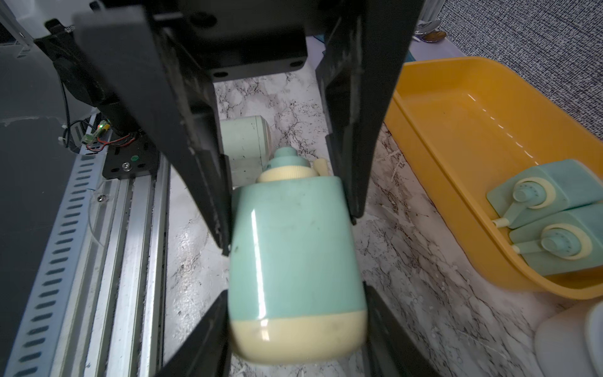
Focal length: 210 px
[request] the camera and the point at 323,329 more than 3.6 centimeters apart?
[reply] yep
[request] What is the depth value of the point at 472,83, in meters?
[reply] 0.430 meters
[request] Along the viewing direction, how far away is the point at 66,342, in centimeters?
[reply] 21.3 centimeters
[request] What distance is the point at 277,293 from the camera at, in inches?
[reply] 2.9 inches
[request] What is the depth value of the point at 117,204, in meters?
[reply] 0.296 meters
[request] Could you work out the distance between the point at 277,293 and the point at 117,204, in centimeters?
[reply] 32.8 centimeters
